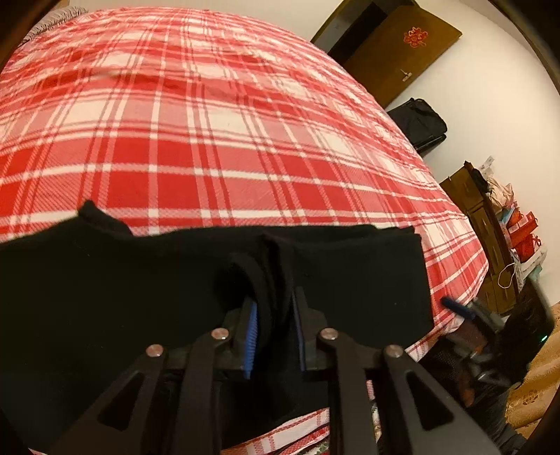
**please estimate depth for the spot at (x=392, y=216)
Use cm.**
I'd say 28 centimetres.

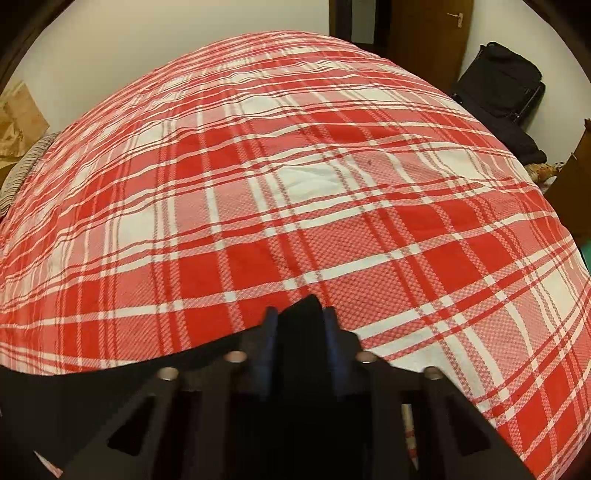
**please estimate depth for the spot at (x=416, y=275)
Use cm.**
I'd say 13 centimetres.

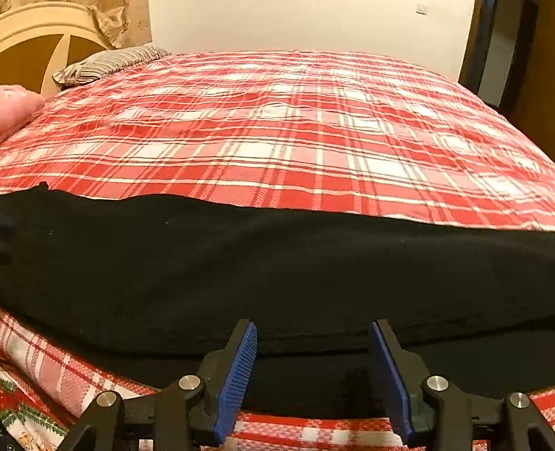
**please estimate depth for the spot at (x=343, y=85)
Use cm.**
I'd say 66 centimetres.

